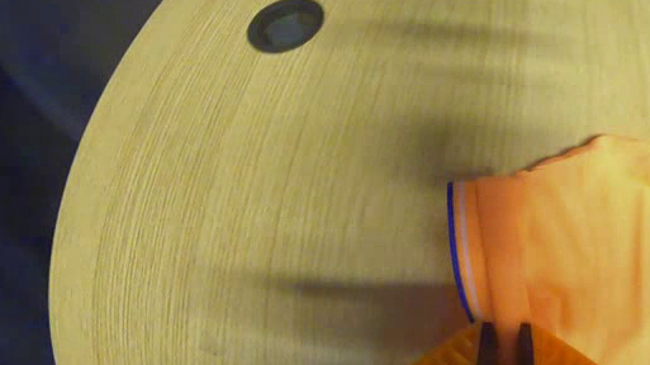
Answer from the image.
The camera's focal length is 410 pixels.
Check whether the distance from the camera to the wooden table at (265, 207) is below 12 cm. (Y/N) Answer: N
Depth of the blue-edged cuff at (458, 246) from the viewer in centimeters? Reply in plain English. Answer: Somewhere near 15.9 cm.
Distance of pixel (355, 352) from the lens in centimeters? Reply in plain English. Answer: About 19.6 cm.
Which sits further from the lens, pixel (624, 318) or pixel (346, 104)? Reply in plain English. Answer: Pixel (346, 104) lies farther out.
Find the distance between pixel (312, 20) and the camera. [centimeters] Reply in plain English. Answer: It's 27.9 cm away.
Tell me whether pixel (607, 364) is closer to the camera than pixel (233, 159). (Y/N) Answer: Y
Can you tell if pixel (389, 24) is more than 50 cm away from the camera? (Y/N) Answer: N
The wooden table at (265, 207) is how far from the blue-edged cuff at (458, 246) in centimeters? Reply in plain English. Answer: Looks like 11.9 cm.
